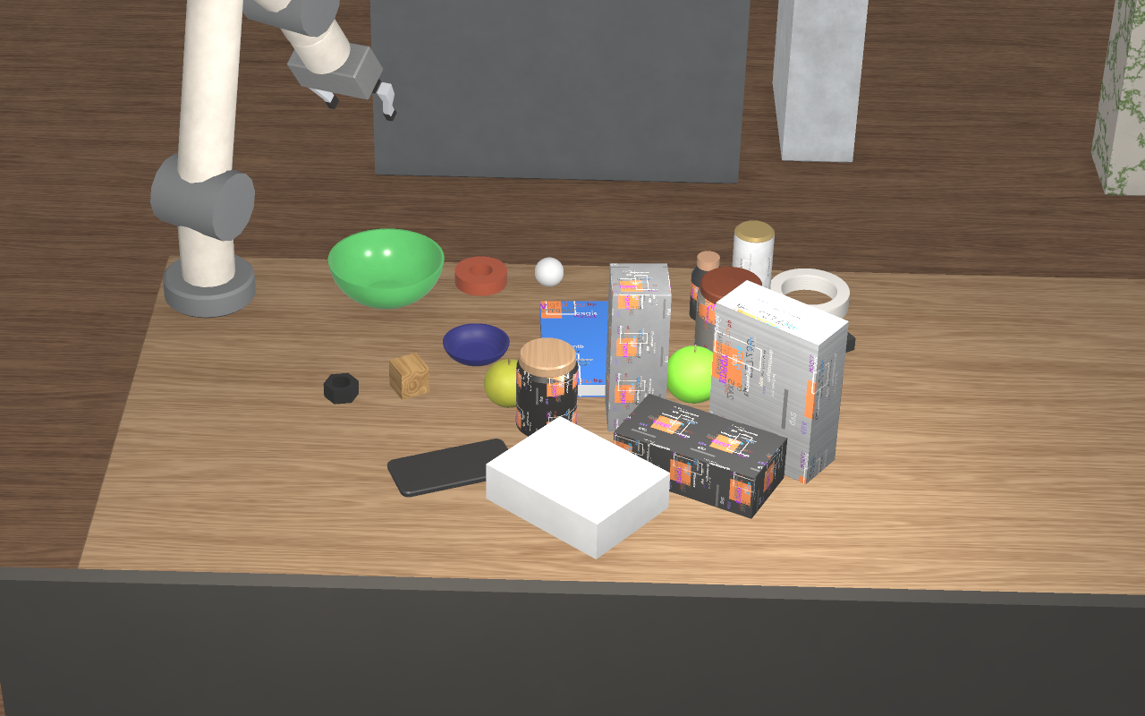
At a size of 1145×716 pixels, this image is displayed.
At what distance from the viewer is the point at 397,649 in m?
2.415

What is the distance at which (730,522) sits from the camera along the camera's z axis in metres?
2.861

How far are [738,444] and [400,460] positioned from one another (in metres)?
0.413

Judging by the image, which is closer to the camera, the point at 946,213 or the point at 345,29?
the point at 946,213

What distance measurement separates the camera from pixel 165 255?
491.7 cm

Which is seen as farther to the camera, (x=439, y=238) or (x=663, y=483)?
(x=439, y=238)

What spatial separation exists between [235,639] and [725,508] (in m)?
0.707

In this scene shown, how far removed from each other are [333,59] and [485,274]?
36.2cm

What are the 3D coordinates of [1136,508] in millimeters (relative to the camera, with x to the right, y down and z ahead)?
(680, 182, 2900)

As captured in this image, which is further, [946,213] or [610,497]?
[946,213]

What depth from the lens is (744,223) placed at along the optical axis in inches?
125.12

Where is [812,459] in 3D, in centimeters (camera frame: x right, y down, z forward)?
(29.1, 12.3, 291.5)

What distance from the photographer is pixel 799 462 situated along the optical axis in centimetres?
291.5

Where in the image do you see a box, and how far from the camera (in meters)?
(577, 487), 2.824 meters

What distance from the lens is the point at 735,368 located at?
291.2cm

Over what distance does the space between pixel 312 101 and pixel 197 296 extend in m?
2.355

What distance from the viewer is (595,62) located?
504.8 cm

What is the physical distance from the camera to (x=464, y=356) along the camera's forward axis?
3135 millimetres
